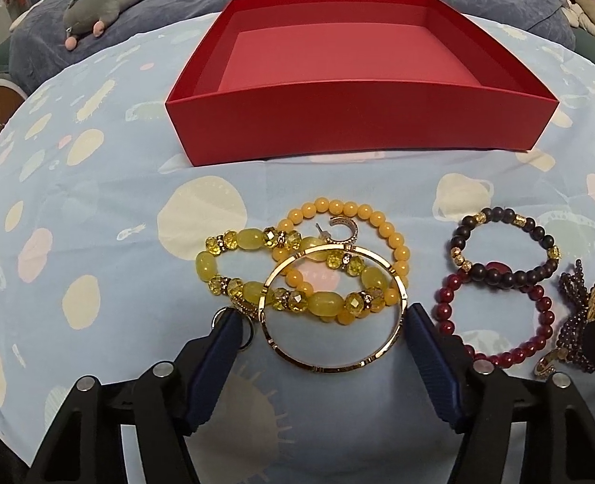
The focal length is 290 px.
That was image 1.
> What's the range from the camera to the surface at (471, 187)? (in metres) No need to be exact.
0.14 metres
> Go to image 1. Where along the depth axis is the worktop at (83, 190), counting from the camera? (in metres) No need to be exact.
0.18 metres
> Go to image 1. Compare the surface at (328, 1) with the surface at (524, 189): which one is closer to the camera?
the surface at (524, 189)
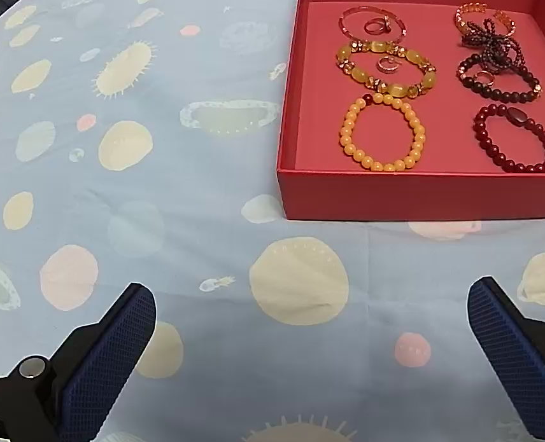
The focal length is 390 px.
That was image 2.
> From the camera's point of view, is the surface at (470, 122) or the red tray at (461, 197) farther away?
the surface at (470, 122)
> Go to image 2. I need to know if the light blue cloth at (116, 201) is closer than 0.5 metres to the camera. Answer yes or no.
yes
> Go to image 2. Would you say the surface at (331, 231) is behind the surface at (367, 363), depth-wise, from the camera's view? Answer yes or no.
yes
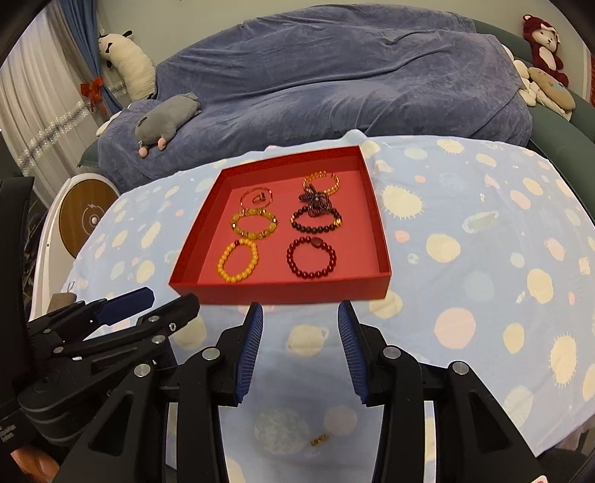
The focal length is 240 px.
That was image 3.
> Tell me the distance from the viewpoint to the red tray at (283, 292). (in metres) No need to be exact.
0.23 metres
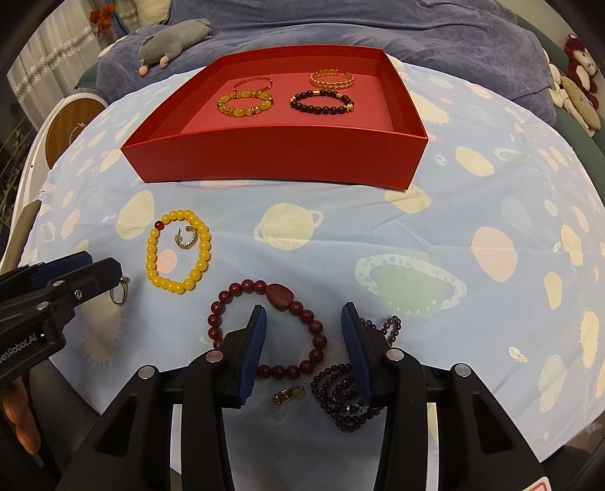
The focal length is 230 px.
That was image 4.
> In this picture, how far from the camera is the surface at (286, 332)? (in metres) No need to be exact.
0.12 metres
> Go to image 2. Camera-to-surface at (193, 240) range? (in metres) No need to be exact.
0.23 metres
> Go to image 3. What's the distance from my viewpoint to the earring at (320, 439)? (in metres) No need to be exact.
0.15 metres
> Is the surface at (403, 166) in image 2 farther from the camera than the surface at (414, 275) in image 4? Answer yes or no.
yes
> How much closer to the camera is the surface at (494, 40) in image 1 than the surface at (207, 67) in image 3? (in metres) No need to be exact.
0.92 metres
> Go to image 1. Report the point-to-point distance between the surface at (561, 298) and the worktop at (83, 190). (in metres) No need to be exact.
0.32 metres
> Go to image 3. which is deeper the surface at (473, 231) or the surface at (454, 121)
the surface at (454, 121)
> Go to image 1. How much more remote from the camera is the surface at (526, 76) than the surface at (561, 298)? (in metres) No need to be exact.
0.03 metres
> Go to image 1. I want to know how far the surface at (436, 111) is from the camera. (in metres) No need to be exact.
0.14 metres
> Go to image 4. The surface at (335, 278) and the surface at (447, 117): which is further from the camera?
the surface at (447, 117)
